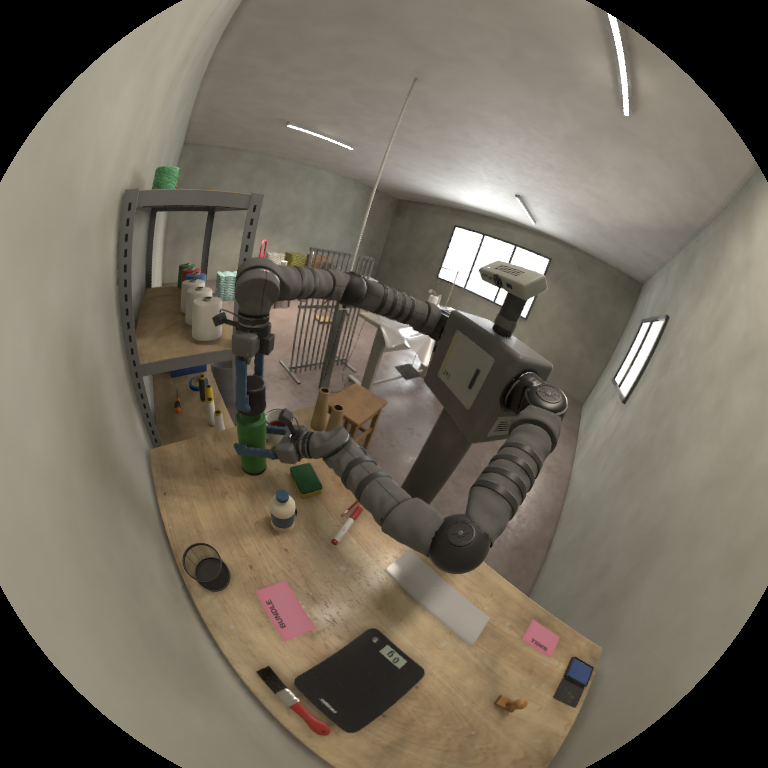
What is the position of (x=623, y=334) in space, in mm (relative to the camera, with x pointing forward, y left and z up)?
(3552, -4717, 975)

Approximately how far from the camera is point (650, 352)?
5.236 ft

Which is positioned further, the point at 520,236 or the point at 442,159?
the point at 520,236

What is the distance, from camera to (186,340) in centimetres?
67.6

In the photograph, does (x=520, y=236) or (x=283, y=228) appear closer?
(x=520, y=236)

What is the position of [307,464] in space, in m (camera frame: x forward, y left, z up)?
(0.700, 0.218, -0.230)

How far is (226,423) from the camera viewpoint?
1.04 meters

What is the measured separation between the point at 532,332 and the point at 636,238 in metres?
3.31

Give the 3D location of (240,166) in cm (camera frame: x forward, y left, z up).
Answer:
(349.1, 297.2, 450.4)

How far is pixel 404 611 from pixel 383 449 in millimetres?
1599

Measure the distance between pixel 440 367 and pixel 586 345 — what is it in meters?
5.38

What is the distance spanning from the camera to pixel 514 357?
0.55 metres

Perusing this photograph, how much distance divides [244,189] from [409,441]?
585.8 centimetres

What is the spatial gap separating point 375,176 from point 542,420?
252.52 inches

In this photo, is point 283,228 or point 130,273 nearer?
point 130,273

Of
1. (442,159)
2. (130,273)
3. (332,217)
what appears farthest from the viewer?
(332,217)

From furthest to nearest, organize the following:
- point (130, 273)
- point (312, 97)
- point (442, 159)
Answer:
point (442, 159) → point (312, 97) → point (130, 273)

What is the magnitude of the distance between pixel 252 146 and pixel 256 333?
5.76m

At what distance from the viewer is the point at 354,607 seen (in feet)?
1.38

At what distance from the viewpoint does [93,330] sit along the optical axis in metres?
0.22

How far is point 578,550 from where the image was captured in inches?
41.67

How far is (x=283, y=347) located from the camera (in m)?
2.96

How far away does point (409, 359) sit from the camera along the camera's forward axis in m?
3.71
